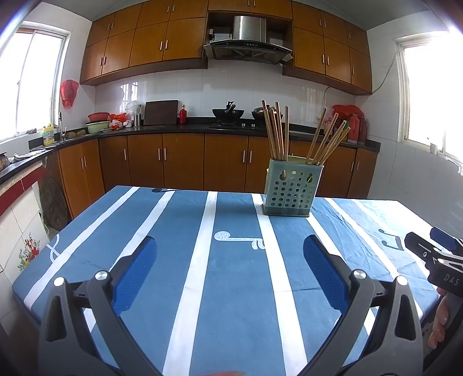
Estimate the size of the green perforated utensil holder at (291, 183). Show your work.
True size ≈ 15.4 cm
Edges: (288, 216), (296, 156)
Size in pixels = √((296 − 288)² + (216 − 156)²) = 61 px
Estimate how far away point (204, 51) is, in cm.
136.4
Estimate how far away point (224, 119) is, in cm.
161.4
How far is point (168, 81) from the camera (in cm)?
174.1
